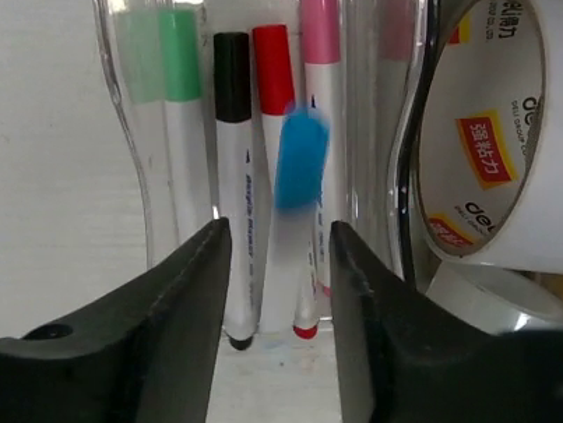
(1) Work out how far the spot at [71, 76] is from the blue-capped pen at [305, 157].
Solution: Around 87 millimeters.
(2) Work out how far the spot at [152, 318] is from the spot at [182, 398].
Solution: Around 25 millimeters.
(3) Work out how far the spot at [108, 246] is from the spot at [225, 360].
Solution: Around 71 millimeters.
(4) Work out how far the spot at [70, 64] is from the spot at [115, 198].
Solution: Around 51 millimeters.
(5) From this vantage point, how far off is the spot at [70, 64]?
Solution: About 190 millimeters.
